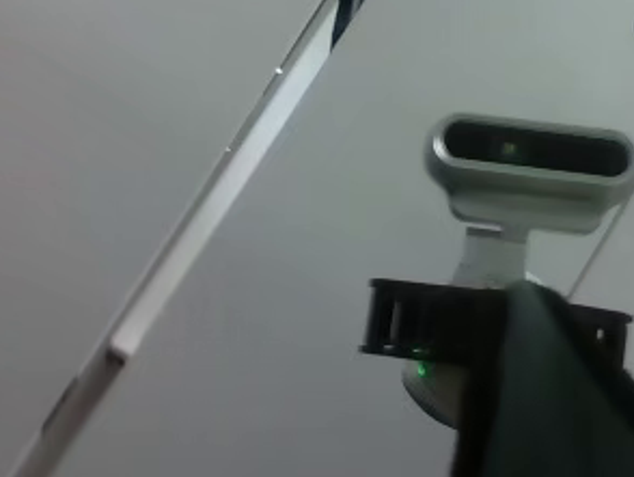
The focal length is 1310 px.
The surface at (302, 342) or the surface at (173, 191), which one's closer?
surface at (173, 191)

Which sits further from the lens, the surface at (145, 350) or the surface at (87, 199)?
surface at (145, 350)

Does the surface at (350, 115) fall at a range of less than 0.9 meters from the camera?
no

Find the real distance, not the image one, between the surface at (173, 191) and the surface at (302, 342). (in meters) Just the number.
0.59

